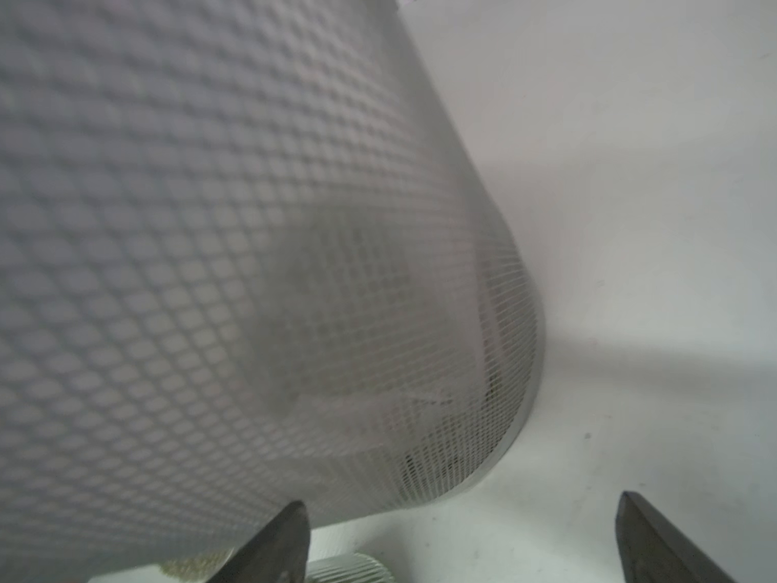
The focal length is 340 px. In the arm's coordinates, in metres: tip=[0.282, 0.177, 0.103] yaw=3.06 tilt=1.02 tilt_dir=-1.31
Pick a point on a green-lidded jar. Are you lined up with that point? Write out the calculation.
Green-lidded jar: at (350, 580)
Going straight down, the gripper lands at: (538, 514)
Offset right in the image: about -0.107 m
Offset up in the image: about -0.032 m
Image right, in the arm's axes = (cos(yaw), sin(yaw)) = (cos(3.06), sin(3.06)) = (-0.997, 0.082)
Image up, in the arm's axes = (-sin(yaw), cos(yaw)) = (-0.082, -0.997)
Move = offset right * image right + offset up * image up = -0.107 * (-0.997, 0.082) + (-0.032) * (-0.082, -0.997) = (0.109, 0.023) m
Goal = tip + move = (0.282, 0.177) + (0.109, 0.023) = (0.391, 0.200) m
Length of the move = sqrt(0.109^2 + 0.023^2) = 0.111 m
Lined up (within 0.02 m)? 0.111 >= 0.02, so no
